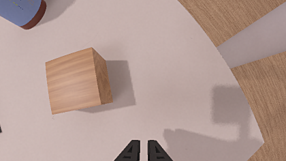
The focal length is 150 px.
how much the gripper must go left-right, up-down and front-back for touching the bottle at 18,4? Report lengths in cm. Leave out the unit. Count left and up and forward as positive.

(14.2, 13.2, 3.9)

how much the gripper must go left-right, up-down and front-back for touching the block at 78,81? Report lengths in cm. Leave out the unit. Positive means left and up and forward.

(5.1, 4.1, 1.8)

